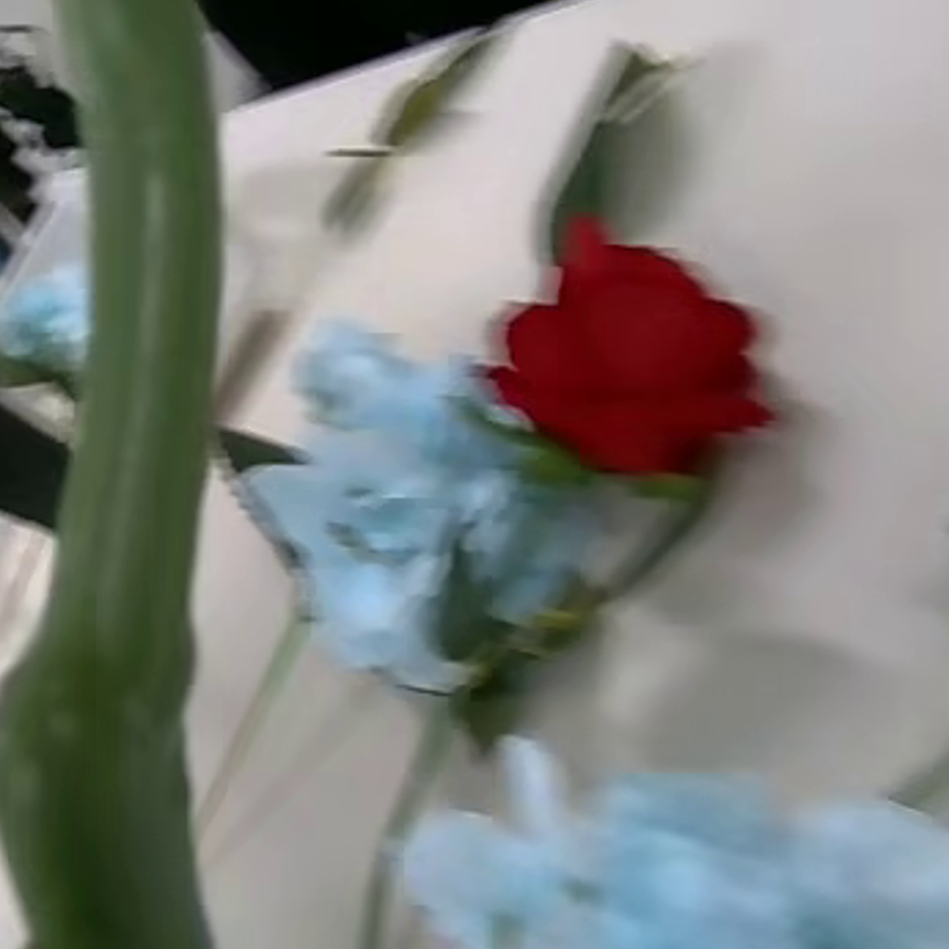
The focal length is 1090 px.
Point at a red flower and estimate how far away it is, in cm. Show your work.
Position in the image: (623, 361)
Edges: (542, 302), (736, 433)
Size in pixels = √((736 - 542)² + (433 - 302)²) = 234 px
Actual size ≈ 7.2 cm
Depth = focal length · actual size / size in pixels = 1090 · 7.2 / 234 = 33.5 cm
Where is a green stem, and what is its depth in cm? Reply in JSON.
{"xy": [441, 727], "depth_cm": 39.5}
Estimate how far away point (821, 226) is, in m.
0.358
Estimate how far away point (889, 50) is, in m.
0.370
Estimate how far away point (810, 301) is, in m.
0.348
